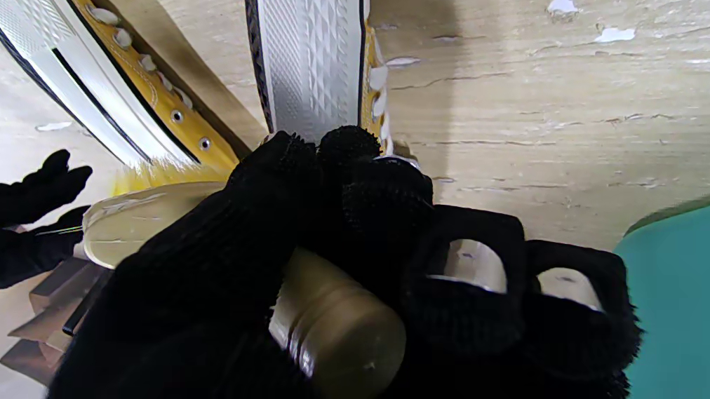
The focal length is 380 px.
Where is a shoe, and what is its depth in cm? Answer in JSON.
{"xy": [64, 38], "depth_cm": 19.3}
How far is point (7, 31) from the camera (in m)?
0.181
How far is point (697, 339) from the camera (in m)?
0.161
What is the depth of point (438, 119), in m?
0.212
